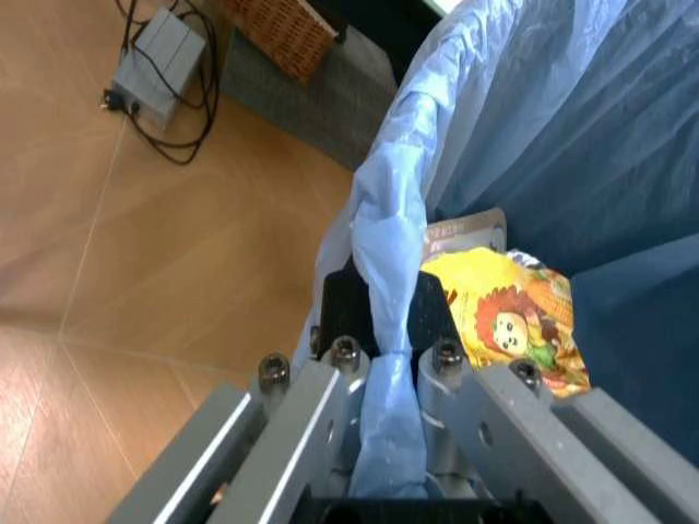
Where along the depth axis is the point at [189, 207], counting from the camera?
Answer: approx. 87.7 centimetres
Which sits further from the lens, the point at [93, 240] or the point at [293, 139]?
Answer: the point at [293, 139]
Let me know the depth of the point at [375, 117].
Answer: approx. 120.4 centimetres
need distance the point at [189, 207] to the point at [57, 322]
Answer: approx. 32.3 centimetres
